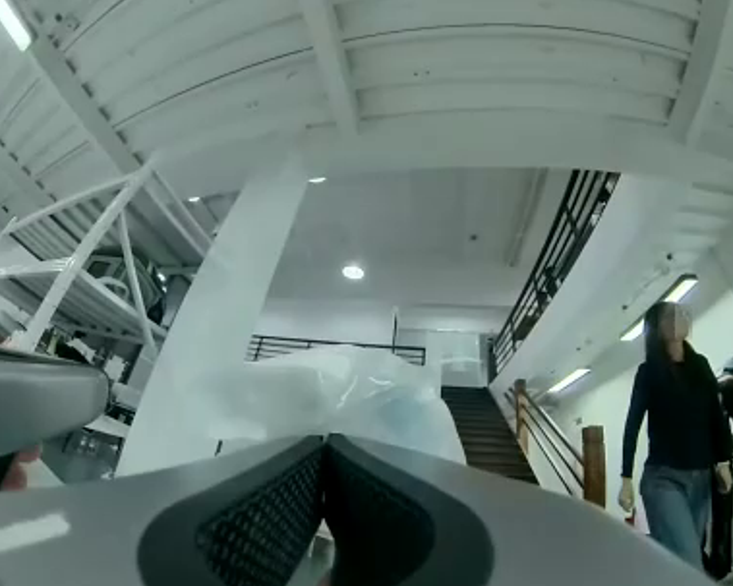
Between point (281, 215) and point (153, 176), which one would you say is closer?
point (153, 176)

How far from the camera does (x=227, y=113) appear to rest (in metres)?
1.620

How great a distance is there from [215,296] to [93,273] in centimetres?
51.6

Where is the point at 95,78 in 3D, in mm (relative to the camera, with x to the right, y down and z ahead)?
(-1872, -1572, 1287)

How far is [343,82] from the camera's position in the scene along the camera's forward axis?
4.341 ft

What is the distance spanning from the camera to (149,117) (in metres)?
1.606

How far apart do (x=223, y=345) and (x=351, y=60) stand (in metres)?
1.565

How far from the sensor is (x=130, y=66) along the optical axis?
1.273m

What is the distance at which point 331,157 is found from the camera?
1599mm

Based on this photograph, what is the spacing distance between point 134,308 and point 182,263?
534mm

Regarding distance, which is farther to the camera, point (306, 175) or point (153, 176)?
point (306, 175)

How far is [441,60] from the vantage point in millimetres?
1297

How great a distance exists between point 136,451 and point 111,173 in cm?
264.2

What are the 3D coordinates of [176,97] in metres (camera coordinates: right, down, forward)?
(-1.226, -1.325, 1.503)

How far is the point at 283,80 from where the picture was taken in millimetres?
1446

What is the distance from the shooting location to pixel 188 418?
34.41 inches

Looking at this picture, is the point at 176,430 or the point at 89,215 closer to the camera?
the point at 176,430
